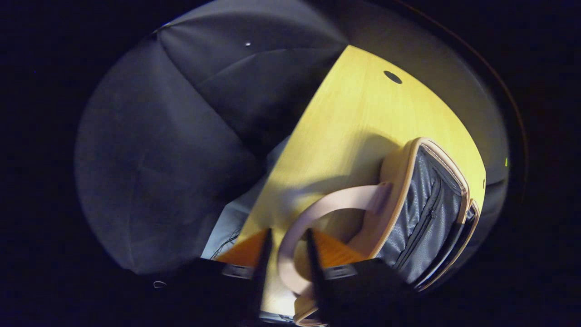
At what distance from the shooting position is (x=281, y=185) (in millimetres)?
157

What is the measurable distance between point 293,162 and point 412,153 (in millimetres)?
126

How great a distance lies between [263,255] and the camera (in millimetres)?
86

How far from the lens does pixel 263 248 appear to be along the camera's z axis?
96mm

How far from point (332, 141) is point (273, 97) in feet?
0.77

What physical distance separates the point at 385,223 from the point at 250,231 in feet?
0.45

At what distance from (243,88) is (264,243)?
33.3cm

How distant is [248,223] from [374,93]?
29.8 centimetres

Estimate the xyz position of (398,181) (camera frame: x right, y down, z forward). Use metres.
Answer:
(0.096, 0.016, 0.102)

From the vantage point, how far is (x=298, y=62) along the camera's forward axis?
299mm

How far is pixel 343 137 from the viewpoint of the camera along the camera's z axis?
0.559 feet

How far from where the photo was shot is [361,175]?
0.16m

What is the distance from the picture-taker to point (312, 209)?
0.11 meters

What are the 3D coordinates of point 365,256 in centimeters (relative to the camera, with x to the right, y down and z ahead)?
(5.7, 7.7, 7.8)

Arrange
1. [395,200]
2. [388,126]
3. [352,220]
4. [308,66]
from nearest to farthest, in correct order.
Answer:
[395,200] < [352,220] < [388,126] < [308,66]

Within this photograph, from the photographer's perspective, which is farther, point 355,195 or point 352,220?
point 352,220

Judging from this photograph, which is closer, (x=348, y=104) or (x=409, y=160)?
(x=409, y=160)

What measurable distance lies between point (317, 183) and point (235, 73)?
31.2 cm

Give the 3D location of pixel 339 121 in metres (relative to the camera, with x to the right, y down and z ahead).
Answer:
(0.066, -0.066, 0.175)

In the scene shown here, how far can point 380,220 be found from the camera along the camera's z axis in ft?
0.31

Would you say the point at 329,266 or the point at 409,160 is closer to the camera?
the point at 329,266

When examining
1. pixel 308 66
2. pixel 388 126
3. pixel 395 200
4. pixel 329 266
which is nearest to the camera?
pixel 329 266

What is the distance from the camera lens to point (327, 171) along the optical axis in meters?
0.16
